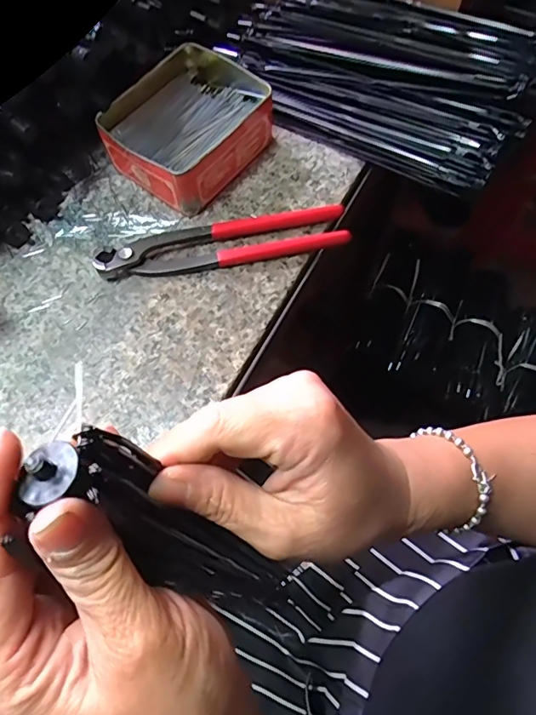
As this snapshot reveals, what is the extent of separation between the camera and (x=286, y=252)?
0.38m

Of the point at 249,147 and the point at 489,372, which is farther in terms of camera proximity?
the point at 489,372

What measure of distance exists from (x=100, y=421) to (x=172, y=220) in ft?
0.57

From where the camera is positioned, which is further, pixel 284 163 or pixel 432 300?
pixel 432 300

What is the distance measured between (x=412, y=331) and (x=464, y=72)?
63.6 cm

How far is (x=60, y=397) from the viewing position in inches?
13.50

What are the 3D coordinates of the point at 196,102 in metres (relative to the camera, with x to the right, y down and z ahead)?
(-0.061, -0.220, 0.419)

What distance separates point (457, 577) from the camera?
0.37m

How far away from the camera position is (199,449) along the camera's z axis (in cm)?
17.5

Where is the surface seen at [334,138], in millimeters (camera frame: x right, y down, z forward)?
(58, -191, 423)

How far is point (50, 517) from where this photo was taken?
13.1 cm

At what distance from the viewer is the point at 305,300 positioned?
97.3 cm

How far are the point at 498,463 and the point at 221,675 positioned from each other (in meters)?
0.17

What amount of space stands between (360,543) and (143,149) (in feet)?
1.13

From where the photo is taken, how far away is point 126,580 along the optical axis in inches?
5.75

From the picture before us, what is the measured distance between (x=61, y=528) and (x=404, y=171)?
376 millimetres

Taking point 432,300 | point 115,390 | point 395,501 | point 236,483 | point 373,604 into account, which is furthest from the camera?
point 432,300

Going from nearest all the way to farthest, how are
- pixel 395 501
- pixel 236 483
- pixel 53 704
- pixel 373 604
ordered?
pixel 53 704
pixel 236 483
pixel 395 501
pixel 373 604

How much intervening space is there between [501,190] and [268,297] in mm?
1000

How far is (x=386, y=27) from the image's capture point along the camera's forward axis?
1.373 feet

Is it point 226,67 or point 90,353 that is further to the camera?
point 226,67

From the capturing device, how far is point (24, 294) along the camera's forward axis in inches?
14.83

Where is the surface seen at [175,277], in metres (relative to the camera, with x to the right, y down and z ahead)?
(-0.072, -0.062, 0.378)
